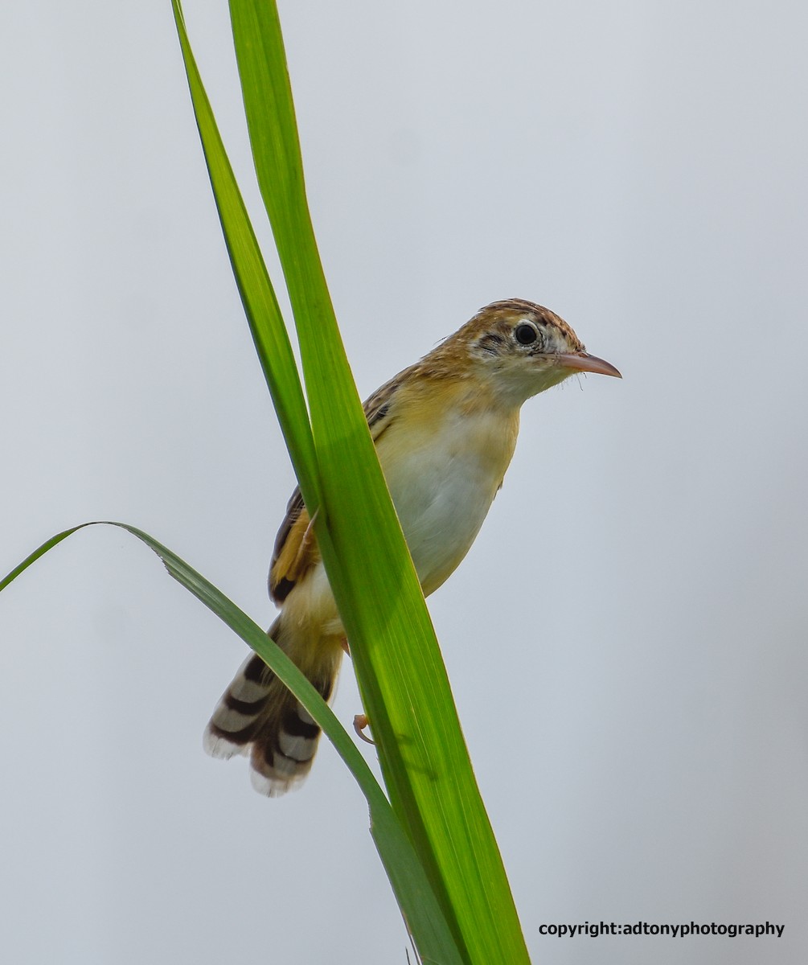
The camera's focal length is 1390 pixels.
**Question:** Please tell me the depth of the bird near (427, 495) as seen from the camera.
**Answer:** Roughly 23.0 centimetres.

